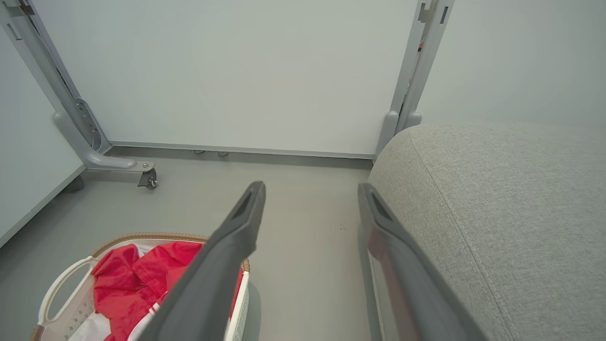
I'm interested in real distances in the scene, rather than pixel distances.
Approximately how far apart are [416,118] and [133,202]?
88.3 cm

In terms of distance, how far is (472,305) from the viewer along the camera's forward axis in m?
0.206

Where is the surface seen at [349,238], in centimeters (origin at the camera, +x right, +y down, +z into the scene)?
(12.3, 18.3, 61.1)

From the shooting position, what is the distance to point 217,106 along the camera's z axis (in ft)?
2.289

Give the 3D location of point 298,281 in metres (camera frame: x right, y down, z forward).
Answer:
(-0.010, 0.254, 0.523)

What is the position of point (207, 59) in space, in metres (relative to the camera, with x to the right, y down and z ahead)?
(-0.253, -0.292, 0.614)

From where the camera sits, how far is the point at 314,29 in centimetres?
55.8

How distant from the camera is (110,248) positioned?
41.9 cm

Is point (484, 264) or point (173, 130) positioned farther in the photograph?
point (173, 130)

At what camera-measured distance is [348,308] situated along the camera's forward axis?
480mm

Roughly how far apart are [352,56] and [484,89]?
37.6 cm

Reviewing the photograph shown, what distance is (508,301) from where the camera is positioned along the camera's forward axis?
19.0 cm

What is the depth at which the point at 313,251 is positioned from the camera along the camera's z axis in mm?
580

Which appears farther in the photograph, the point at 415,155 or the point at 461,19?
the point at 461,19

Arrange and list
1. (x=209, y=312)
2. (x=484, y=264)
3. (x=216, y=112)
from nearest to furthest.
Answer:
(x=209, y=312), (x=484, y=264), (x=216, y=112)

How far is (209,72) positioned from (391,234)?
688 millimetres

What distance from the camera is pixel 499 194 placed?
26.2cm

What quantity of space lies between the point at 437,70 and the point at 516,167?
412 millimetres

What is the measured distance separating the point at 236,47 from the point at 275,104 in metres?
0.179

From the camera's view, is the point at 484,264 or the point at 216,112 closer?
the point at 484,264

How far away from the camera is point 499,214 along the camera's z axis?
244 mm

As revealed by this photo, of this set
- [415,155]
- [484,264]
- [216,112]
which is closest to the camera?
[484,264]

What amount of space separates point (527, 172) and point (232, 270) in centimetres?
36.7
